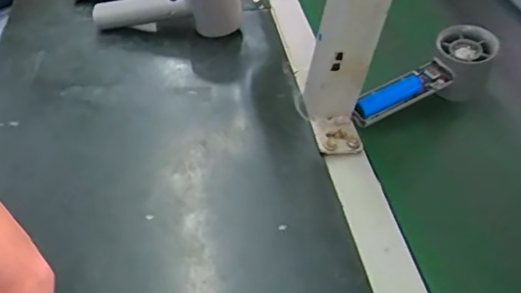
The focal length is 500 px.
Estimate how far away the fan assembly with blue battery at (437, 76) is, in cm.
48.1
